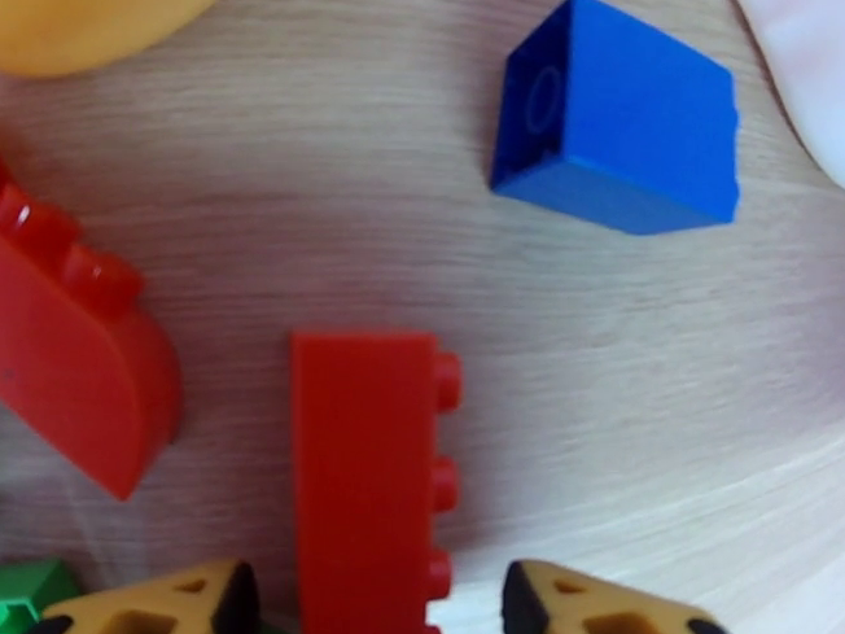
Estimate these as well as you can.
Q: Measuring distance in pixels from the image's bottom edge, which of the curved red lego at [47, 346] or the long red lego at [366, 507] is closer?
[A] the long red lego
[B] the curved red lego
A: [A] the long red lego
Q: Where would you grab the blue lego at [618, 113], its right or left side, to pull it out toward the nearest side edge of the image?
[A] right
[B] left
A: [A] right
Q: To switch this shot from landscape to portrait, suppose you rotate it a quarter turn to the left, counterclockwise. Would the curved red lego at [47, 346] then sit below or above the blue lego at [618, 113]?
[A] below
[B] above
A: [A] below
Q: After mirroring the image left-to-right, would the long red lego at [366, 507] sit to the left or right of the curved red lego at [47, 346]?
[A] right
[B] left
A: [B] left
